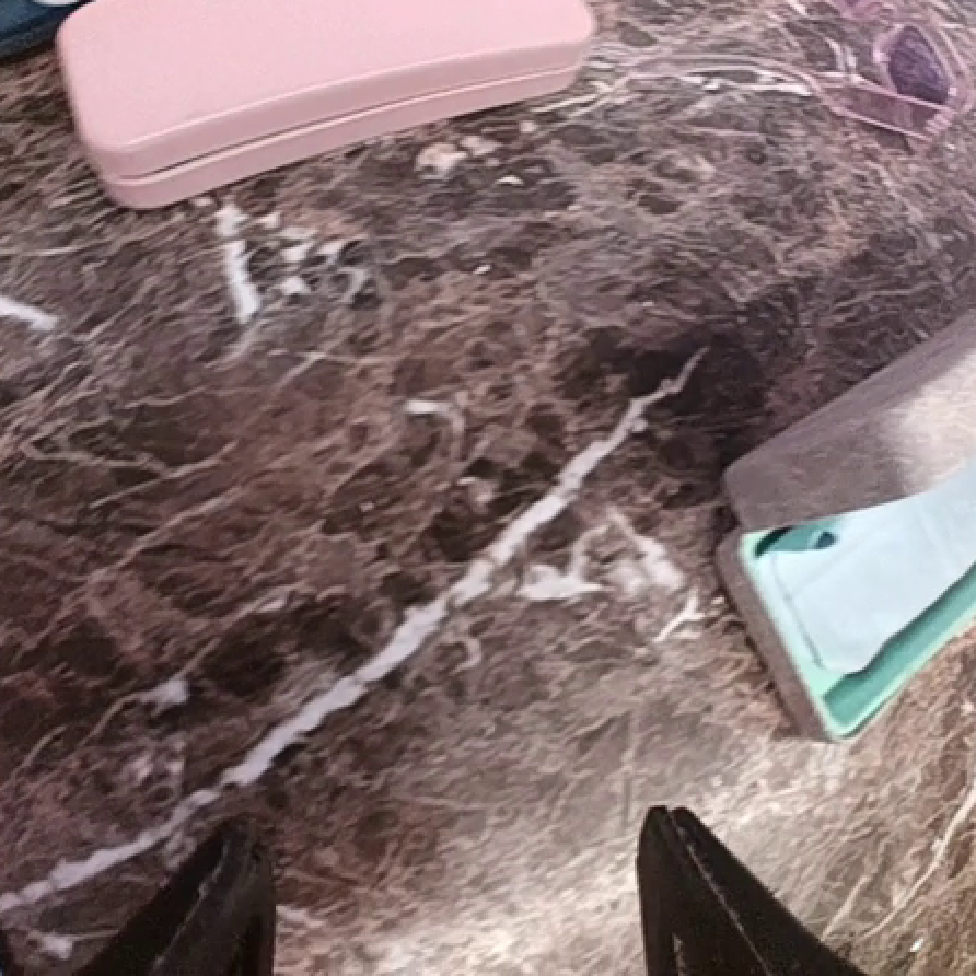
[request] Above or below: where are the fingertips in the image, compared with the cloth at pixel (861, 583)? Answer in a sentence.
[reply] In the image, the fingertips are below the cloth at pixel (861, 583).
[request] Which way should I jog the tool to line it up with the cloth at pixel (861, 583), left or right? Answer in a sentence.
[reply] To grasp the cloth at pixel (861, 583), the jaws have to slide right.
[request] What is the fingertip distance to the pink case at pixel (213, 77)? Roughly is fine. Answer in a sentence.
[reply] The pink case sits 0.19 m from the gripper's fingertips.
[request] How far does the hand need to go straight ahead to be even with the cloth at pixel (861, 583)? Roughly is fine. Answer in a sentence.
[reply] The fingertips would draw level with the cloth at pixel (861, 583) after a forward move of 0.10 m.
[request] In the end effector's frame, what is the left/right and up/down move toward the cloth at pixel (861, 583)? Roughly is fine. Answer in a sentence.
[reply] In the gripper's frame, pointing the fingers straight at the cloth at pixel (861, 583) calls for a shift of 0.12 m right and 0.03 m down.
